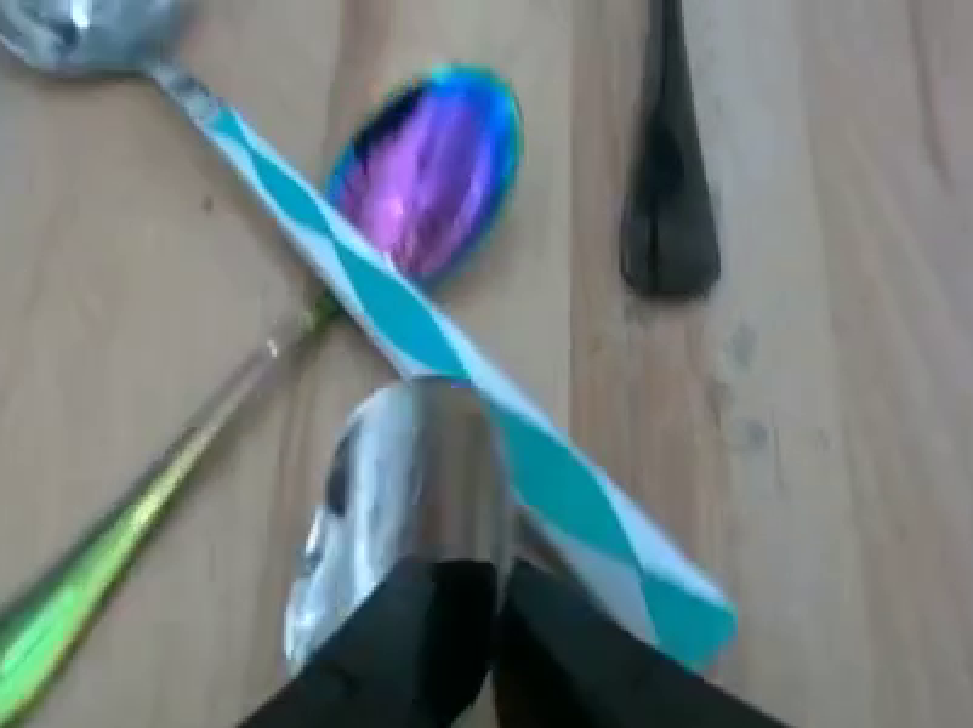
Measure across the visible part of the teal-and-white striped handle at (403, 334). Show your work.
Actual span ≈ 13.5 cm
Endpoints: (150, 76), (714, 652)
Span in pixels = √((714 − 150)² + (652 − 76)²) = 806 px
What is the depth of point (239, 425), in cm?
12.4
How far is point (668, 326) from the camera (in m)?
0.131
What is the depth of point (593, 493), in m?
0.113
